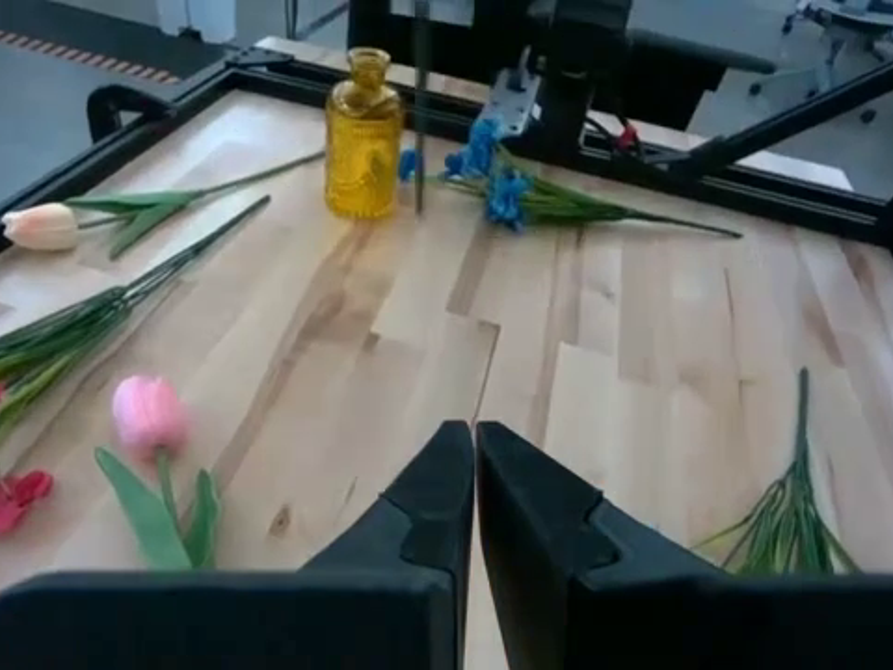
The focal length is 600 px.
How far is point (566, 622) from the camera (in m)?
0.060
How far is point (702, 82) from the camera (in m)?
0.861
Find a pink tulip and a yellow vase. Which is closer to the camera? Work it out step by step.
Pink tulip: pixel (153, 414), depth ~ 31.4 cm
Yellow vase: pixel (361, 159), depth ~ 48.8 cm
Depths: 31.4 < 48.8
Closer to the camera: pink tulip
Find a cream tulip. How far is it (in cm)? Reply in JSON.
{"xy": [41, 226], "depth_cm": 41.8}
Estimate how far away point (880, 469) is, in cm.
38.9
